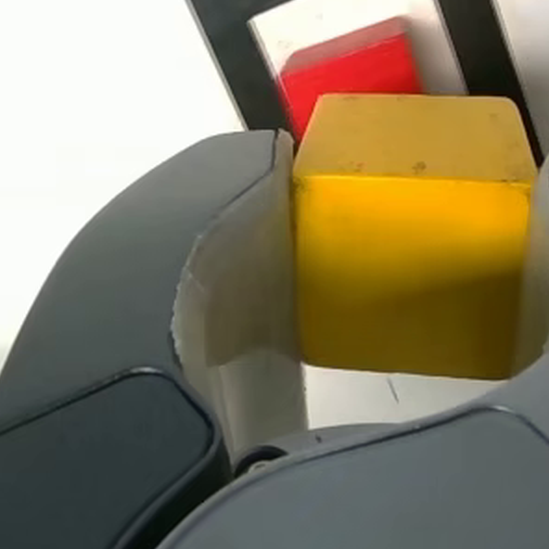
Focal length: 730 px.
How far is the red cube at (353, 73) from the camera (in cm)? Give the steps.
Real span ≈ 4.3 cm
Edge pixels: (283, 101), (415, 50)
Span in the image = √((415 − 283)² + (101 − 50)²) = 142 px
Distance from the camera = focal length × real span ÷ span in the image = 730 × 4.3 ÷ 142 = 22.1 cm
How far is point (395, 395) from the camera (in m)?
0.308
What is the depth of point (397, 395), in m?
0.308
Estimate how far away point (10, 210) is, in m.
0.296
